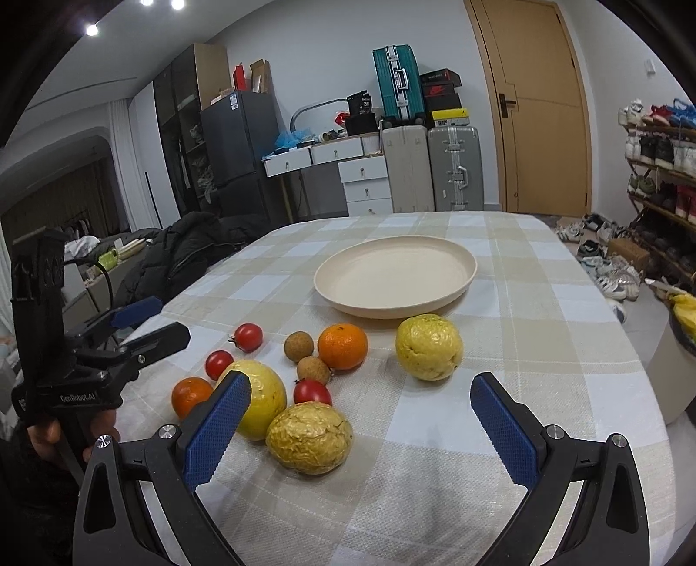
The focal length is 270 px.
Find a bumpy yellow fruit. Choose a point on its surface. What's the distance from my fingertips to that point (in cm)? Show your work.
Where the fingertips would meet: pixel (361, 374), depth: about 12.9 cm
Bumpy yellow fruit: pixel (428, 347), depth: about 16.5 cm
Forward = object depth - fingertip depth = 16.5 - 12.9 = 3.6 cm
Right of the fingertips: about 4.3 cm
Down from the fingertips: about -0.7 cm
Straight-line distance = sqrt(forward^2 + right^2 + down^2) = sqrt(3.6^2 + 4.3^2 + (-0.7)^2) = 5.7 cm
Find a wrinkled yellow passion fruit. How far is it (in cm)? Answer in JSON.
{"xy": [309, 437], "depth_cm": 12.1}
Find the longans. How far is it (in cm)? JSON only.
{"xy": [299, 345], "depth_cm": 21.9}
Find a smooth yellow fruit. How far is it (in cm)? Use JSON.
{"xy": [261, 402], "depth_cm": 14.7}
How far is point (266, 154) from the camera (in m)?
2.393
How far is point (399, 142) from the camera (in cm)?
182.8
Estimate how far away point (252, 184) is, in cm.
239.4
